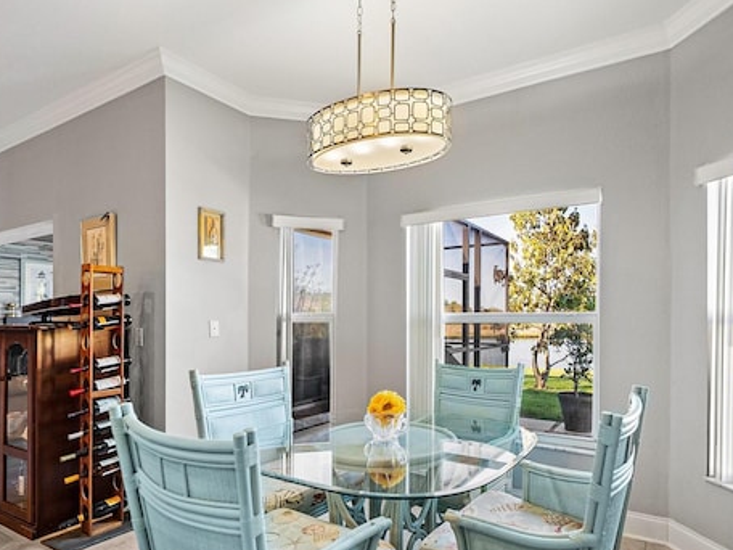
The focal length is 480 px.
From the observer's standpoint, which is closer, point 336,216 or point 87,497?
point 87,497

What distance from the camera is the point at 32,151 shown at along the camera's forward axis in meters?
4.36

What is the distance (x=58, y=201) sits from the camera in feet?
13.4

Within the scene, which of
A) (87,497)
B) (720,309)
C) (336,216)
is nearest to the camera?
(720,309)

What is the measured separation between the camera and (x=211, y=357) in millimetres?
3355

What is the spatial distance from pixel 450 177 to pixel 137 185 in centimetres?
211

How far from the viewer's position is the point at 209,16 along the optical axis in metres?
2.81

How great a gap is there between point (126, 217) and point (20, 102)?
1384 mm

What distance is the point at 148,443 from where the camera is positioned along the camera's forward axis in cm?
121

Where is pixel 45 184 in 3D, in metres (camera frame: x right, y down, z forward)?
(-2.54, -0.70, 4.21)

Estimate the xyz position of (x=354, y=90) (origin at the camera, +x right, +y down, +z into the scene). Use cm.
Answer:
(-7, -130, 358)

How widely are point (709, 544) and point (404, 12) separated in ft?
10.5

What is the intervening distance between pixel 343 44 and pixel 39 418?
2803 mm

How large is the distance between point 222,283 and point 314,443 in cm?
164

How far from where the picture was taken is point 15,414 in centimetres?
303

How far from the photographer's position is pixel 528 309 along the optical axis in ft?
10.5

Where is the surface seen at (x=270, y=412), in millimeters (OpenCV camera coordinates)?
(-507, 751, 2605)

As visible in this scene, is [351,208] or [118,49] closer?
[118,49]

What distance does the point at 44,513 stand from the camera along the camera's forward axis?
9.38ft

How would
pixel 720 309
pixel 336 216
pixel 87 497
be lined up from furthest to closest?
1. pixel 336 216
2. pixel 87 497
3. pixel 720 309

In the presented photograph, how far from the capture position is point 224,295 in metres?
3.49

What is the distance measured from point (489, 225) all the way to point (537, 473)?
80.1 inches
